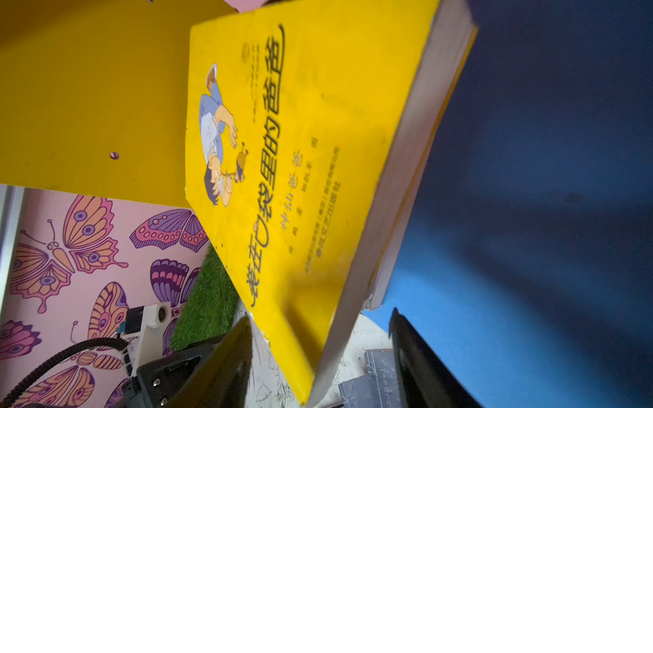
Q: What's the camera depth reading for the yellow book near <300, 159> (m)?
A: 0.093
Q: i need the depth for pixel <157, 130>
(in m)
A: 0.218
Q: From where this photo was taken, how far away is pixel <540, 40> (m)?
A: 0.105
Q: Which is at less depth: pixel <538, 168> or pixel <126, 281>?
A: pixel <538, 168>
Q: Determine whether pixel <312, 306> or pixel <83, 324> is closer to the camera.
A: pixel <312, 306>
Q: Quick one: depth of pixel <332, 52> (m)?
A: 0.076
